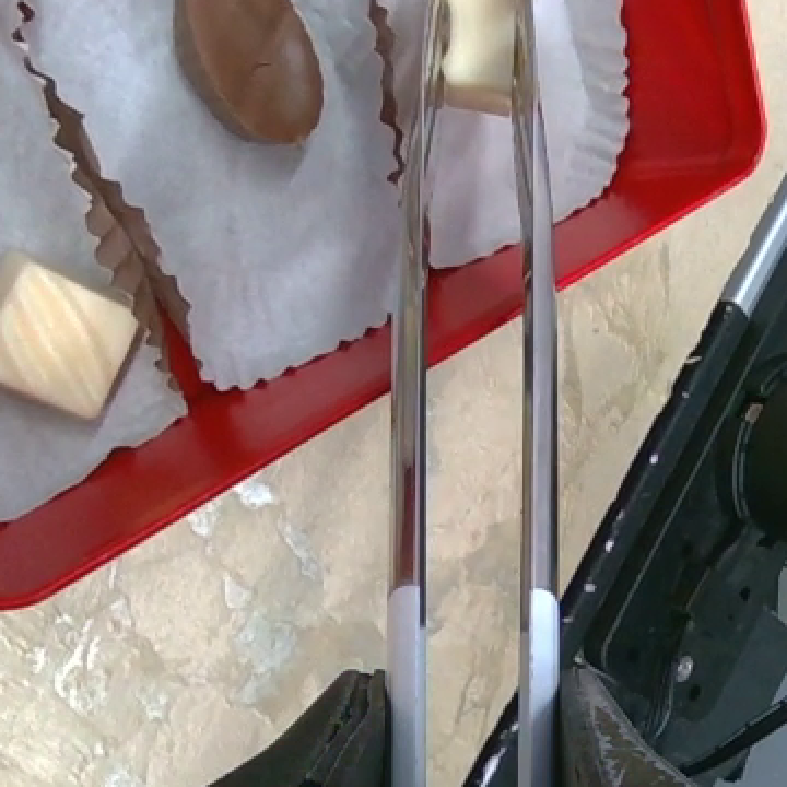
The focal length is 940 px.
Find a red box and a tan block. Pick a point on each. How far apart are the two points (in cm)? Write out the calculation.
Red box: pixel (309, 416), depth ≈ 17.4 cm
Tan block: pixel (44, 335), depth ≈ 17.5 cm
Difference in the image plane ≈ 5.3 cm
Depth difference = 17.5 - 17.4 = 0.1 cm
Straight-line distance = √(difference in the image plane² + depth difference²) = √(5.3² + 0.1²) = 5.3 cm
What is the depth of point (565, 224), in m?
0.242
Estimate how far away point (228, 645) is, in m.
0.236
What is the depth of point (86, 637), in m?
0.213
